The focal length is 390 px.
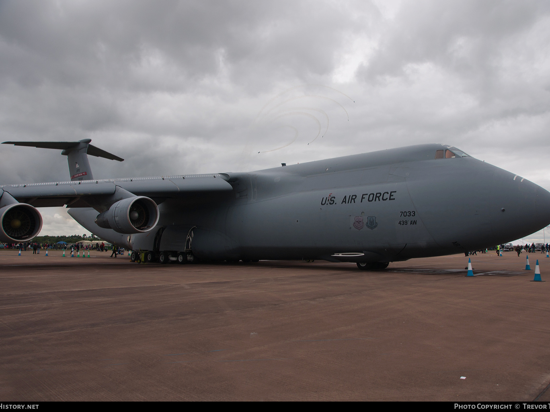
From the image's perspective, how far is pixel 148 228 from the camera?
48.6 ft

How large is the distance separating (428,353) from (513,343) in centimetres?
98

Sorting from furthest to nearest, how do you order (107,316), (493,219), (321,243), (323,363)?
(321,243)
(493,219)
(107,316)
(323,363)

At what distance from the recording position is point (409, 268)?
14429mm

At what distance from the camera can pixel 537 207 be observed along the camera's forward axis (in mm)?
10136

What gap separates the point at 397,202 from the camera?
11.8 meters

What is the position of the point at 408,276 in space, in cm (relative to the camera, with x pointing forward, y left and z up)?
(1075, -370, -196)

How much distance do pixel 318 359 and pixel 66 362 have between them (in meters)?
2.11

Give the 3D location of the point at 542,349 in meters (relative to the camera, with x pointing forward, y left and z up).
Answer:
(3.53, -2.45, -1.32)

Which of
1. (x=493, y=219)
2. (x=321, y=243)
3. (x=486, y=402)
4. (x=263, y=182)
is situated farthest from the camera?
(x=263, y=182)

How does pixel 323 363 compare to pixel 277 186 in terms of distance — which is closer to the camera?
pixel 323 363

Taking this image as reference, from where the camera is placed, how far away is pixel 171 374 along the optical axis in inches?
117

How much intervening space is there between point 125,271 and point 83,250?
50005mm

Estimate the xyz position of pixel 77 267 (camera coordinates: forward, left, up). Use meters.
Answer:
(16.02, 7.98, -2.48)

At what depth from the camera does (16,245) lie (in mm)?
72878

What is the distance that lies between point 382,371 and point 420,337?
4.01ft

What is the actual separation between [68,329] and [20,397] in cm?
201

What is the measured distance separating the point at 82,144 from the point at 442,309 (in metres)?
19.4

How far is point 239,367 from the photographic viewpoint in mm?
3121

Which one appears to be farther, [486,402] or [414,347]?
[414,347]

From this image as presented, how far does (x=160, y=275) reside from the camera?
11.3 meters

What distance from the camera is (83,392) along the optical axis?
8.69 feet

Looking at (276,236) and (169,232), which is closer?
(276,236)
